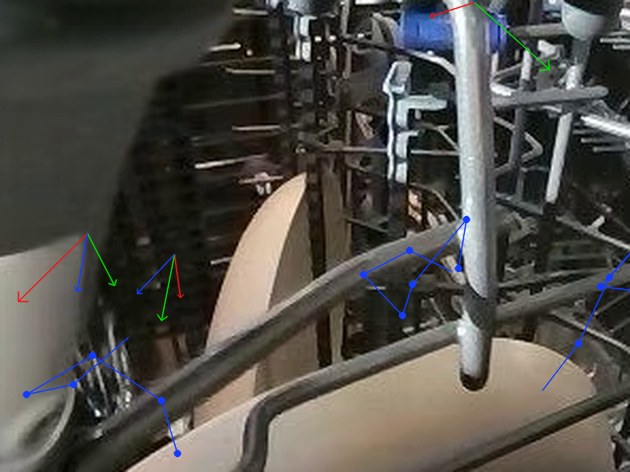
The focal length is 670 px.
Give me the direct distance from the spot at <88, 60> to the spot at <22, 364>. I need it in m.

About 0.030 metres, straight-line.

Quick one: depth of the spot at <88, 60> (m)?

I'd estimate 0.051 metres.

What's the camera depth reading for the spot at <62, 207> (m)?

That's 0.058 metres.

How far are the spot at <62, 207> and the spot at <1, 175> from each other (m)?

0.006 metres or so.

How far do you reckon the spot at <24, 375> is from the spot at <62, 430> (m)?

They're about 0.011 metres apart.

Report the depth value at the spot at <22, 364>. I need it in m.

Depth: 0.065 metres.

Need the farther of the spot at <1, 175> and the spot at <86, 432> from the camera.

The spot at <86, 432> is the more distant one.

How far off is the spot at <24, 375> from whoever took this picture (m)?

Approximately 0.066 metres.

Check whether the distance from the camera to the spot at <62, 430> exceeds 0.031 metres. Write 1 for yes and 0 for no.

1

